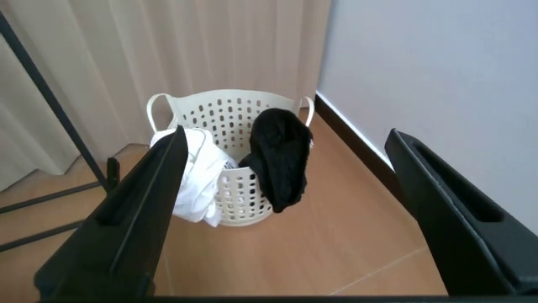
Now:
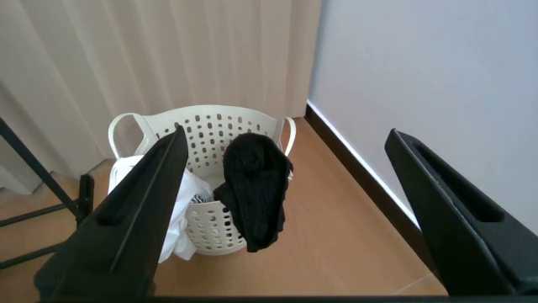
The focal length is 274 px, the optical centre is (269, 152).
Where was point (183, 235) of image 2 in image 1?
[213, 201]
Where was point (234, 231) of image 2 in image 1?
[257, 200]
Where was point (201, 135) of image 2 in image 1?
[222, 118]
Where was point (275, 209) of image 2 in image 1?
[298, 174]
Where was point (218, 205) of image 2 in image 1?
[246, 172]
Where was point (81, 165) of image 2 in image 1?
[109, 148]
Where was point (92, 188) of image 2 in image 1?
[118, 170]
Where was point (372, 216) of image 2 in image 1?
[380, 194]
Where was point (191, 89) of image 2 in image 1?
[211, 77]
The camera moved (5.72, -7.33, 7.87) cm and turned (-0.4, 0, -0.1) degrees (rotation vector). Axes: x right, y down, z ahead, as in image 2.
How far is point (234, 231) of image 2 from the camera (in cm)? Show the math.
In image 1: (257, 200)
Lens distortion: small
Without the rotation = (257, 200) rotated by (0.4, 0, 0.1) degrees = (257, 198)
Shift in y = 198 - 231 = -33 px
Pixels from centre = 198 - 152 = 46 px
Depth = (focal length × move down - pixels from centre × move ahead) / shift = (274 × (-7.33) - 46 × 7.87) / (-33) = (-2008.42 - 362.02) / (-33) = -2370.44 / (-33) = 71.8 cm
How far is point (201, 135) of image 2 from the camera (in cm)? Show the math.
In image 1: (222, 118)
Lens distortion: small
Without the rotation = (222, 118) rotated by (0.4, 0, 0.1) degrees = (222, 116)
Shift in x = 222 - 201 = 21 px
Pixels from centre = 222 - 269 = -47 px
Depth = (focal length × move right - pixels from centre × move ahead) / shift = (274 × 5.72 - (-47) × 7.87) / 21 = (1567.28 - (-369.89)) / 21 = 1937.17 / 21 = 92.2 cm
